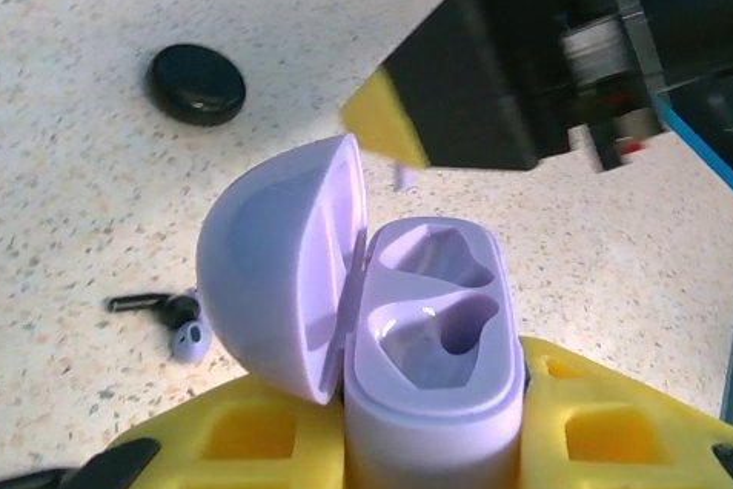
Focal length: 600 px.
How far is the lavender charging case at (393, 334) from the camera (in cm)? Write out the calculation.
True size ≈ 4.7 cm
Opposite edges: (257, 168), (513, 479)
Size in pixels = sqrt((513 - 257)^2 + (479 - 168)^2) = 403 px
Distance = focal length * true size / size in pixels = 600 * 4.7 / 403 = 7.0 cm
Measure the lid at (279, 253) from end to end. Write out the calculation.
True size ≈ 2.9 cm
Opposite edges: (256, 375), (300, 148)
Size in pixels = sqrt((300 - 256)^2 + (375 - 148)^2) = 231 px
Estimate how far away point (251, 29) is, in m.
0.37
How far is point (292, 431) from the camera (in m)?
0.07
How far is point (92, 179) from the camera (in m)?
0.26
